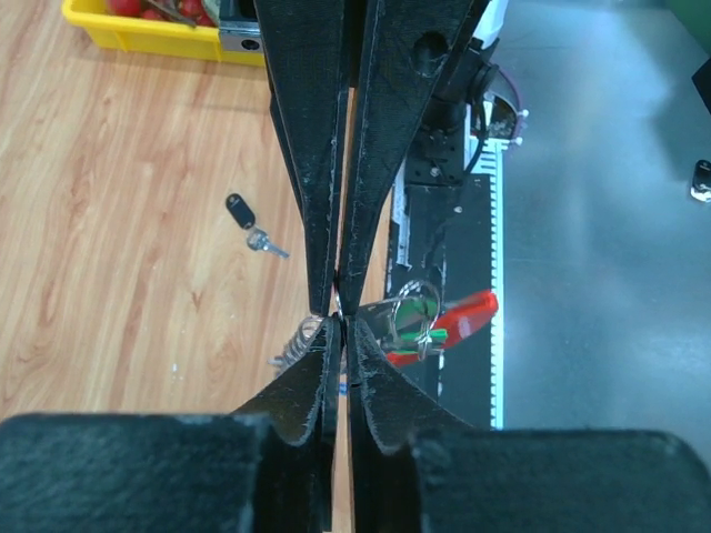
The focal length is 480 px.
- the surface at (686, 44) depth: 67.1 cm
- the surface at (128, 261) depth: 53.1 cm
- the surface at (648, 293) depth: 54.4 cm
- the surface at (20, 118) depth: 58.6 cm
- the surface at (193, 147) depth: 58.3 cm
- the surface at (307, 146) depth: 11.9 cm
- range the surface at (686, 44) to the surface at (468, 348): 54.5 cm
